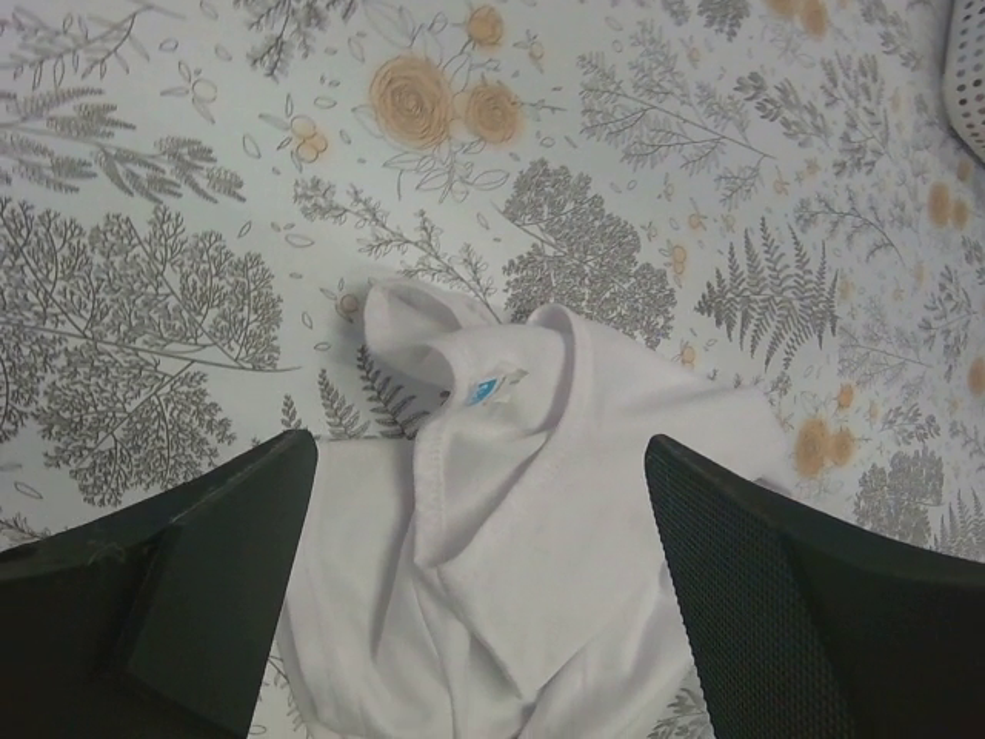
**How much more forward travel do the fingers need to be level with the white cloth seen at (480, 591), in cm? Leave out the unit.**
1.0

